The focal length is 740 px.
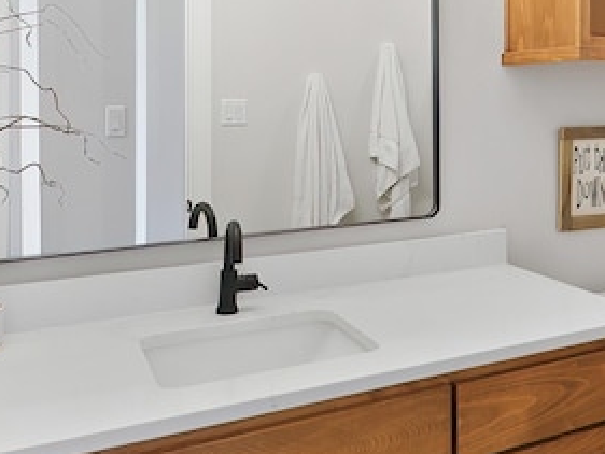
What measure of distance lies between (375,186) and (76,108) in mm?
696

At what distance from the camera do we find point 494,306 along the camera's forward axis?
5.06 ft

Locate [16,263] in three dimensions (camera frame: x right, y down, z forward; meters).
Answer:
(-0.55, 0.07, 1.52)

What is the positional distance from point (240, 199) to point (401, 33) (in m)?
0.57

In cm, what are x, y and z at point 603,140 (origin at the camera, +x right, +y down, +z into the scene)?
(87, -25, 206)

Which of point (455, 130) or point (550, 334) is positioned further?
point (455, 130)

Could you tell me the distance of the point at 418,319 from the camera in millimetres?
1472

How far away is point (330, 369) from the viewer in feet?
3.94

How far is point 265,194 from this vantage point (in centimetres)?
170

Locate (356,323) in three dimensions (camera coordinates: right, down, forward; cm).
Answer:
(11, 19, 147)

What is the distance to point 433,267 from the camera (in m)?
1.85

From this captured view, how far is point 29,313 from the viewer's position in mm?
1497

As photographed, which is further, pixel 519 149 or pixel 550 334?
pixel 519 149

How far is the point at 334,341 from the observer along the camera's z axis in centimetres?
153

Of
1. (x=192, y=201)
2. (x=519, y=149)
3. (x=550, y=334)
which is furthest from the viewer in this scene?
(x=519, y=149)

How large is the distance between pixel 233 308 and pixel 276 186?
321 mm

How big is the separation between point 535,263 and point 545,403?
73cm

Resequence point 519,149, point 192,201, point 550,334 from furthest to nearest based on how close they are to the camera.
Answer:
point 519,149 > point 192,201 > point 550,334

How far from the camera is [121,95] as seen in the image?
1.57 meters

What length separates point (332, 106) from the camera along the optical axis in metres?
1.75

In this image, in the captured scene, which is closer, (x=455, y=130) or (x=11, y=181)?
(x=11, y=181)

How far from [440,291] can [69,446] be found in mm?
937

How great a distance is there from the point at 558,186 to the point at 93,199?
1.23 meters
